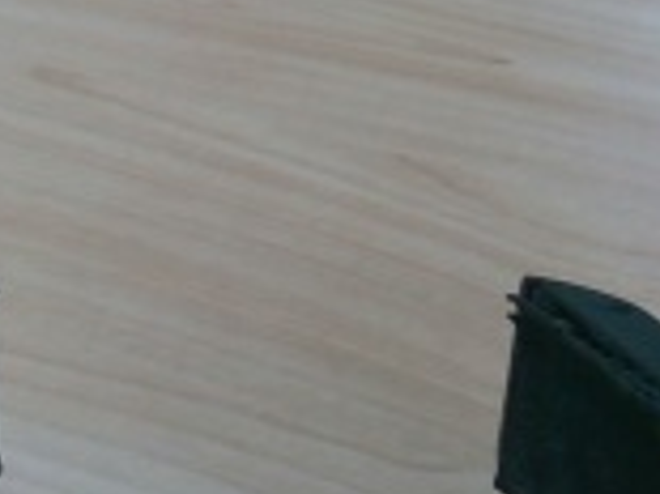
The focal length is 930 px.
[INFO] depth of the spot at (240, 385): 8.7 in
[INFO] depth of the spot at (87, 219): 9.7 in
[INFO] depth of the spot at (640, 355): 3.4 in
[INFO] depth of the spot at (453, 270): 10.0 in
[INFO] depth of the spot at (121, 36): 11.9 in
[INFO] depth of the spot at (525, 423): 4.0 in
